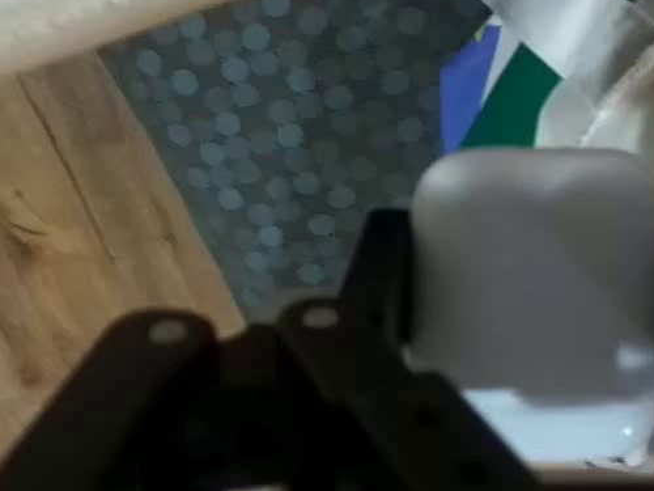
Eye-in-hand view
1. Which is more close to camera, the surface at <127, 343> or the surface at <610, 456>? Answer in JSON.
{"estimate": "surface at <127, 343>"}
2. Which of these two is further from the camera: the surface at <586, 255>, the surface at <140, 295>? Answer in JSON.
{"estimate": "surface at <140, 295>"}
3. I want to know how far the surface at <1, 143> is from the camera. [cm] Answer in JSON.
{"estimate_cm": 105.2}
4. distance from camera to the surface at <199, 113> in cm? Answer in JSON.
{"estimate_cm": 50.6}
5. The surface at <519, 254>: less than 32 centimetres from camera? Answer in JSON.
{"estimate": true}
